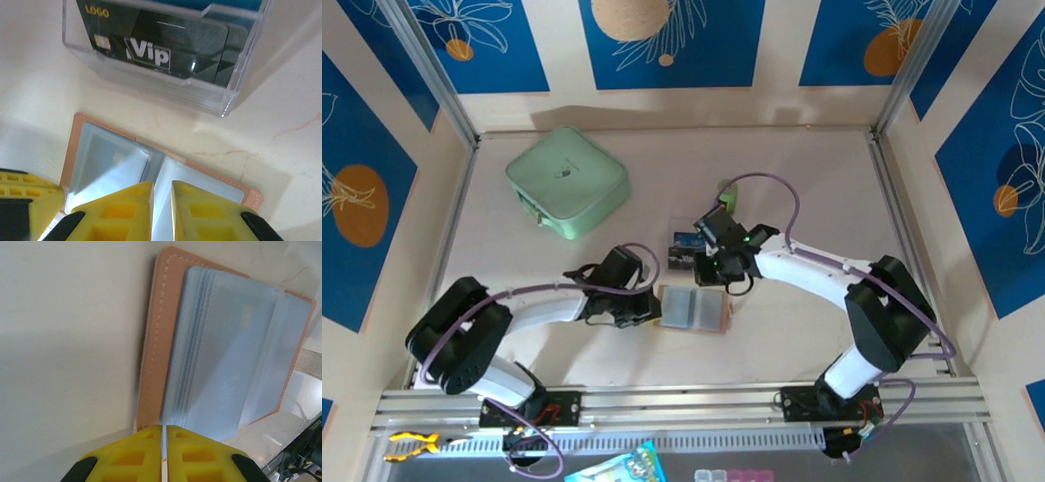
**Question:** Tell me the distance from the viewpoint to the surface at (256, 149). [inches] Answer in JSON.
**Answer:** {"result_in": 5.3}

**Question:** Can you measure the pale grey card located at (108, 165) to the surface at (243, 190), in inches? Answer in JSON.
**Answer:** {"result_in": 4.1}

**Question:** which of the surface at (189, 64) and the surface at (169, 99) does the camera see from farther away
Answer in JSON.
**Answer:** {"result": "surface at (169, 99)"}

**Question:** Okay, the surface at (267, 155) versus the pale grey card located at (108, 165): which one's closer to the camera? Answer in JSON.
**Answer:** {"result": "surface at (267, 155)"}

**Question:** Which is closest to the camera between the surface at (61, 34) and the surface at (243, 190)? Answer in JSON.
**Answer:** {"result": "surface at (243, 190)"}

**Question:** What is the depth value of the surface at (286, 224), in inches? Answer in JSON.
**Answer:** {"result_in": 5.3}

